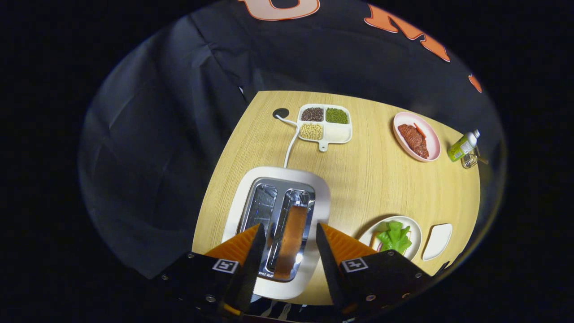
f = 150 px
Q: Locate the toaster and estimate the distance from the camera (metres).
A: (x=278, y=224), 0.172 metres
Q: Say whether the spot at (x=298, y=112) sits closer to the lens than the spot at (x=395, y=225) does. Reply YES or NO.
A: NO
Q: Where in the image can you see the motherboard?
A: I don't see the motherboard anywhere in the frame.
